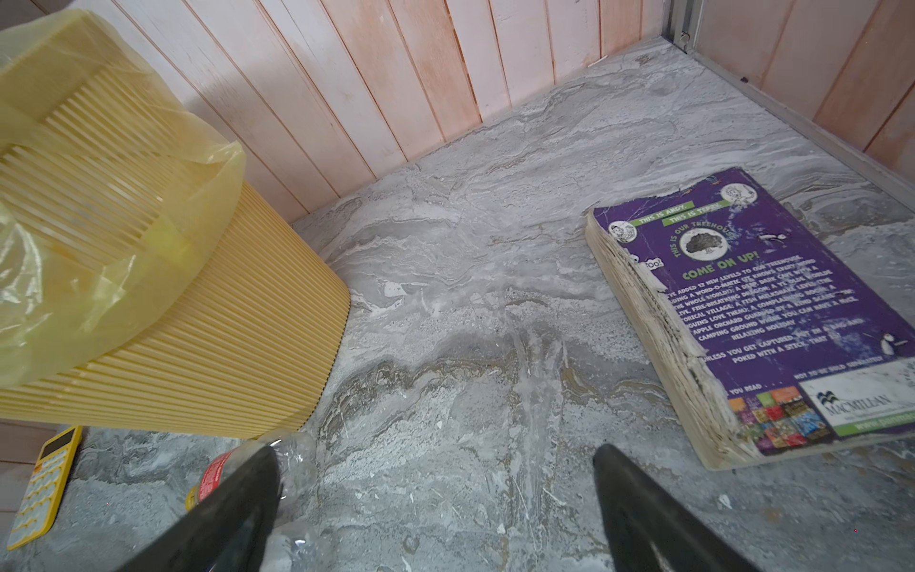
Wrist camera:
**Question:** Hit the purple book at x=808, y=346 sideways toward the farthest side edge of the frame. Which way is that, right or left?
**Answer:** left

**Question:** From the camera's view, which way should the gripper move to reach the purple book at x=808, y=346: left or right?
**Answer:** right

